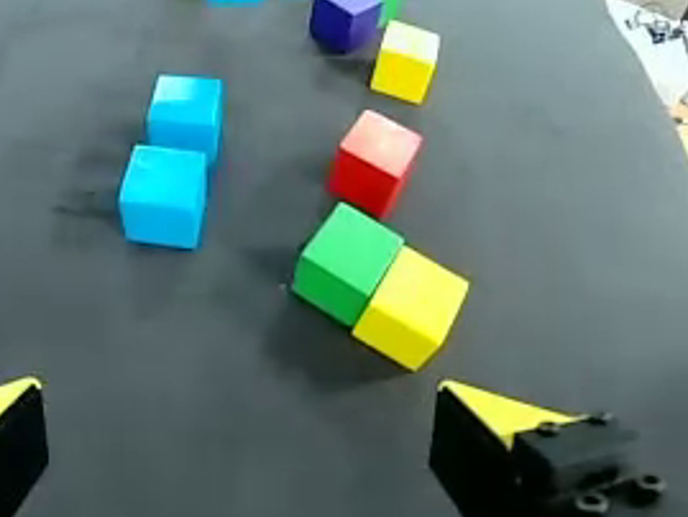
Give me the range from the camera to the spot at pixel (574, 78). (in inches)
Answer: about 13.8 inches
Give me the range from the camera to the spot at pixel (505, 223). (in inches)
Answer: about 10.4 inches
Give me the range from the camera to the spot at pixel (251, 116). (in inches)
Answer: about 10.5 inches
